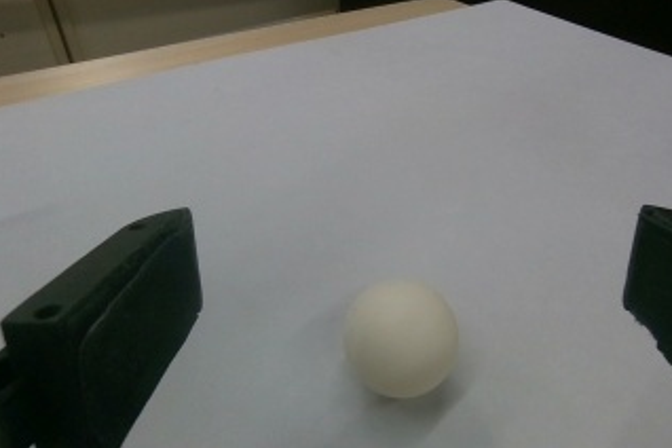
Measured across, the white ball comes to 0.037 m.
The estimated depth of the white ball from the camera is 0.145 m.
